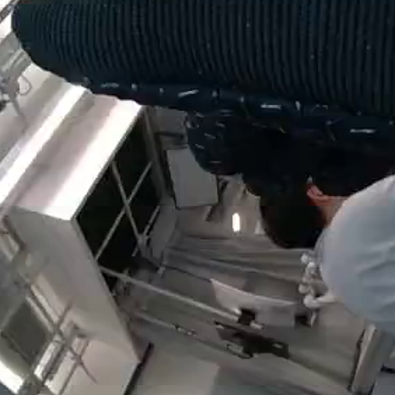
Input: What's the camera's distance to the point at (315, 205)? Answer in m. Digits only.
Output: 1.47
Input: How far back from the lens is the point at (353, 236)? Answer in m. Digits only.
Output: 1.27
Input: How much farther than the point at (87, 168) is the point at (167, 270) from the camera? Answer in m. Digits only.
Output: 1.78
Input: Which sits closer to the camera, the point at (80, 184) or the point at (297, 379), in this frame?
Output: point at (80, 184)
